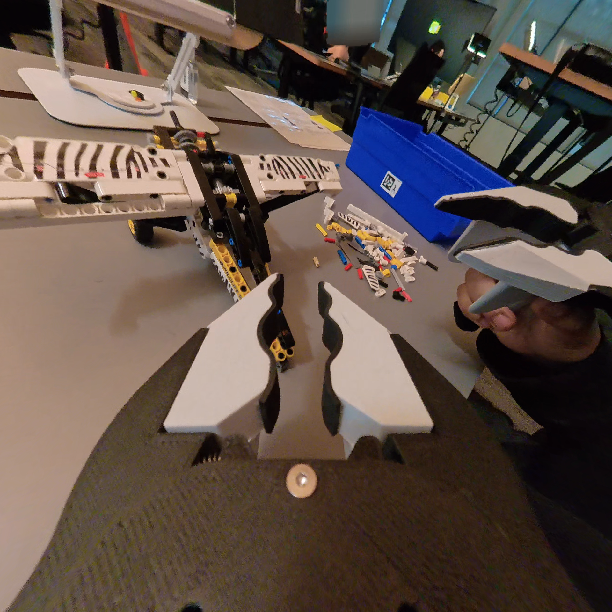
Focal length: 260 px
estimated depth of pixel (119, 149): 14.8 cm
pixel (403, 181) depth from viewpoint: 45.6 cm
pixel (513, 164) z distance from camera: 135.1 cm
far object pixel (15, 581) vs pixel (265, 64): Pixel (265, 64)
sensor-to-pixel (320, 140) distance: 60.4 cm
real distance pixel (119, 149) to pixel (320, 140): 56.4 cm
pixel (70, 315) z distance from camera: 17.3 cm
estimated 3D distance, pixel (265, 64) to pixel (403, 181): 535.1 cm
